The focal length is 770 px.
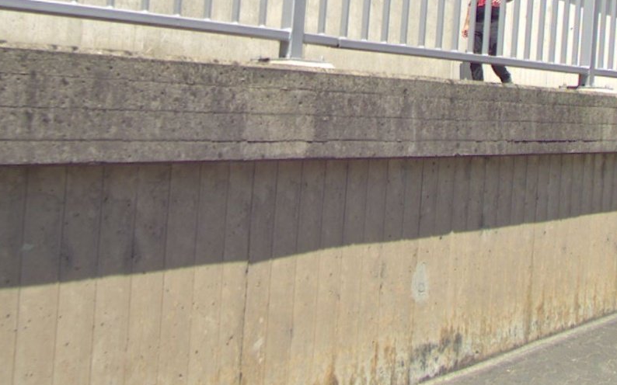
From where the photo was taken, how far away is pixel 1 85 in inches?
82.6

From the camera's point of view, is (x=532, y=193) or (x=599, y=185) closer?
(x=532, y=193)

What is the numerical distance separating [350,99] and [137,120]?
0.97m

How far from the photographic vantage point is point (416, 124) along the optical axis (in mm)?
3342

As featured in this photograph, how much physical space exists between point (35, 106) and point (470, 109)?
210 cm

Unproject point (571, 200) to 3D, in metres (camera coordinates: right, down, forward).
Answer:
(1.49, 0.03, 4.51)

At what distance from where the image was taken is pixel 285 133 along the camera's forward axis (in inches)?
111

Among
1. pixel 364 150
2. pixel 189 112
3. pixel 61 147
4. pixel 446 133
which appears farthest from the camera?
pixel 446 133

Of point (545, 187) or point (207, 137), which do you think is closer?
point (207, 137)

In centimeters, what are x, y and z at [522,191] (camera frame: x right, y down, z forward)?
(112, -1, 415)

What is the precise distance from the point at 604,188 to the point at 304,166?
8.16 feet

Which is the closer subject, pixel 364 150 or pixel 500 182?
pixel 364 150

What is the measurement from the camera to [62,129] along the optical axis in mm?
2250

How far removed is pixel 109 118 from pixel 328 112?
95 cm

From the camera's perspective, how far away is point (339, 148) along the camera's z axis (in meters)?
3.05

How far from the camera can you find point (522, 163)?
13.6ft

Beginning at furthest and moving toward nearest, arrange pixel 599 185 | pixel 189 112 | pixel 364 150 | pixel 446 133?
pixel 599 185
pixel 446 133
pixel 364 150
pixel 189 112

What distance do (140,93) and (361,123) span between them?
1033mm

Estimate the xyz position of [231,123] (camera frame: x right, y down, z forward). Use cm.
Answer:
(-27, -23, 265)

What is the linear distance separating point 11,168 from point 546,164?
2998mm

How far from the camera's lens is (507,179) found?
13.4ft

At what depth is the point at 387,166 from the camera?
3.39 meters

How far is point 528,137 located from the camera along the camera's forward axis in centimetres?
396
